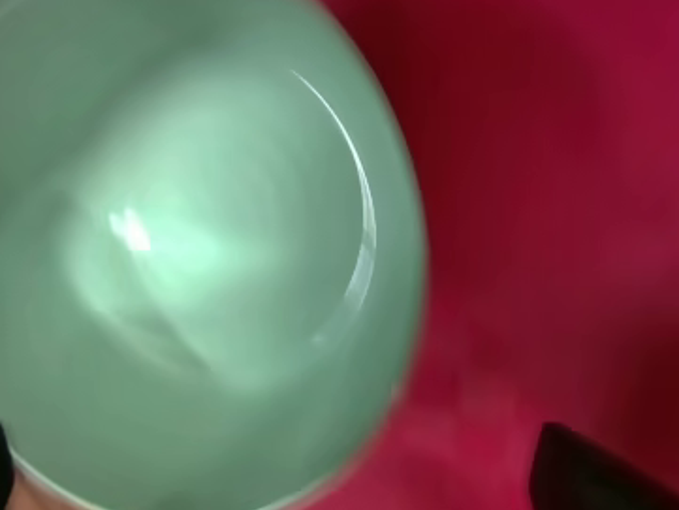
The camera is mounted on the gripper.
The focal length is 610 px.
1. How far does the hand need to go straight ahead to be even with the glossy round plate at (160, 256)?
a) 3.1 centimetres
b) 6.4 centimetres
b)
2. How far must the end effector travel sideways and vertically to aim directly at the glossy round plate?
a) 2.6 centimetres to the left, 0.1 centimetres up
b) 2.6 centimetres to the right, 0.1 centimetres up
a)
